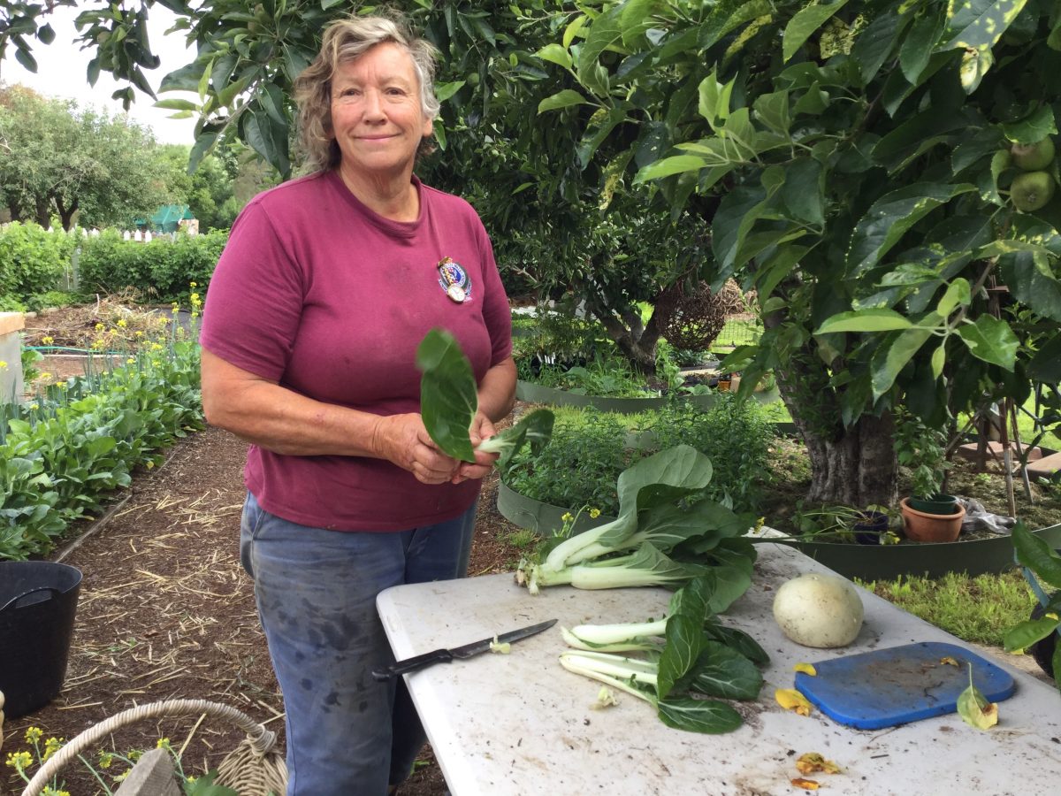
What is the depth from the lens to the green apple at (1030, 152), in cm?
102.0
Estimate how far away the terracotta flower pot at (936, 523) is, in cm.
454.7
